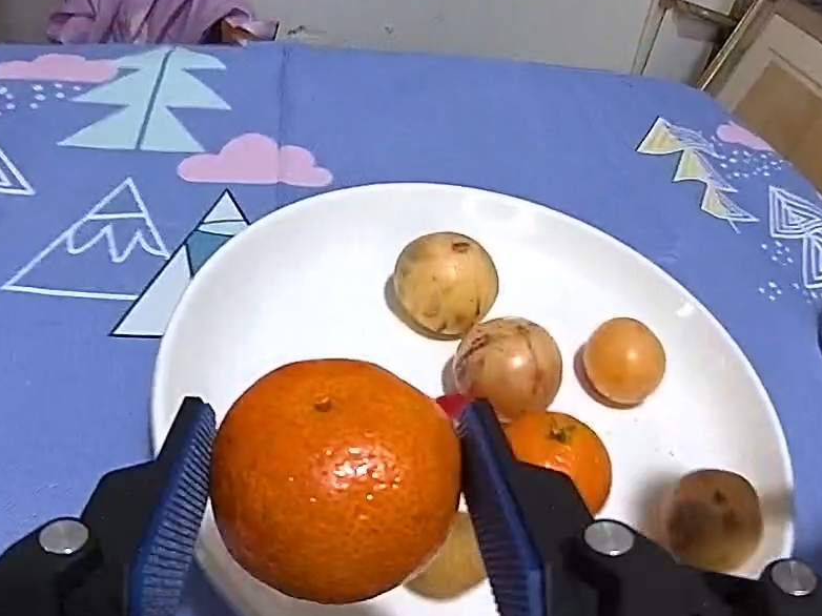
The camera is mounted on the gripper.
Seen from the camera, which direction should I sweep my arm to get from the small orange seen at x=545, y=437 over to the big orange seen at x=334, y=475: left or right?
Answer: left
If an editor dragged the two together until they overlapped, respecting occlusion by depth, which of the small orange seen at x=545, y=437 or the big orange seen at x=334, y=475 would get covered?
Answer: the small orange
If the small orange seen at x=545, y=437 started tipping sideways toward the big orange seen at x=334, y=475, which side of the small orange seen at x=545, y=437, left or right as the camera sees it, would need a brace?
Answer: left
If this photo were converted to a disparity image with closer points shown lighter, which would be lighter, the big orange seen at x=334, y=475 or the small orange seen at x=545, y=437?
Answer: the big orange
